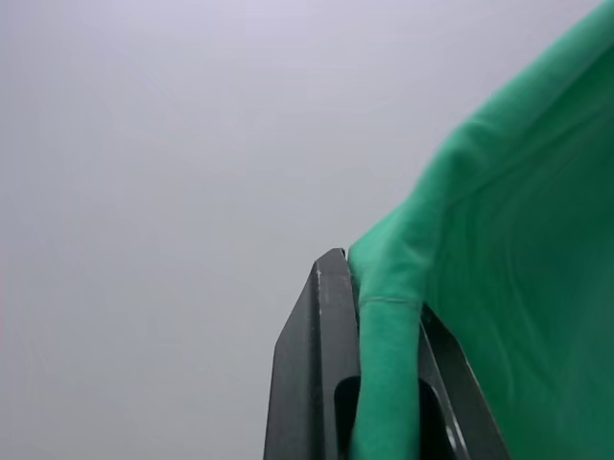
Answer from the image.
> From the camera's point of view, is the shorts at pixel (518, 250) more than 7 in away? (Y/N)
N.
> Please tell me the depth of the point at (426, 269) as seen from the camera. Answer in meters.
0.074 m.
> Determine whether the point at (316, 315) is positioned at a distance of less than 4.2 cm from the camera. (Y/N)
N.
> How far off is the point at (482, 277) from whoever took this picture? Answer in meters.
0.103 m.
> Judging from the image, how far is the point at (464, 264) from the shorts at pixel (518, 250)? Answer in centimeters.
2.2 cm.
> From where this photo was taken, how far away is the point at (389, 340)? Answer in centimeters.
6.4 cm.
